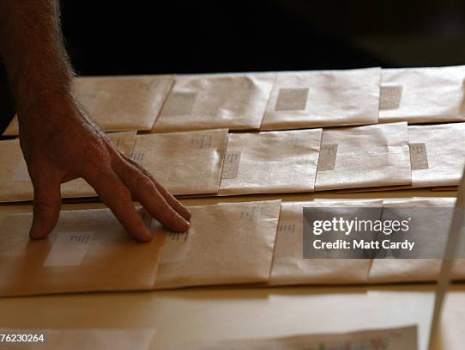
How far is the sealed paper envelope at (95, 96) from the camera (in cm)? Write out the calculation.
Edge pixels: (4, 134), (174, 77)
Real size ~ 25.1 cm
Size in pixels = sqrt((174 - 4)**2 + (134 - 77)**2) = 179 px
Focal length ~ 1080 px
Depth = focal length * real size / size in pixels = 1080 * 25.1 / 179 = 151.4 cm
